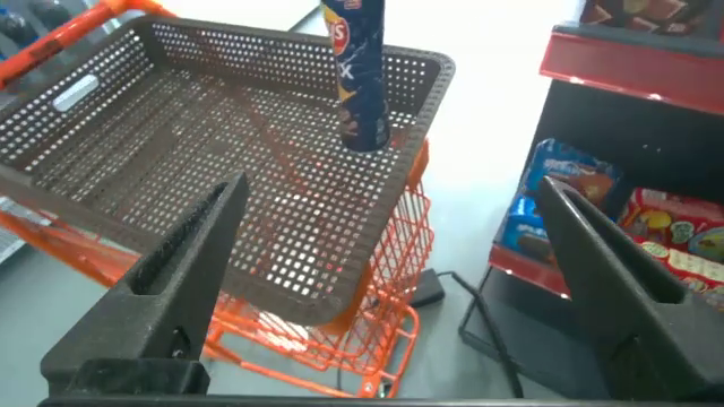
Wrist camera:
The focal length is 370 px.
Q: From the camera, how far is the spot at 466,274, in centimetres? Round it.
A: 107
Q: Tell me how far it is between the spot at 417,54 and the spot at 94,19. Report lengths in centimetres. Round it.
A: 46
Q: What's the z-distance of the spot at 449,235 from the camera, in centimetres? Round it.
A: 115
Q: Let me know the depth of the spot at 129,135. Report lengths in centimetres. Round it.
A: 51
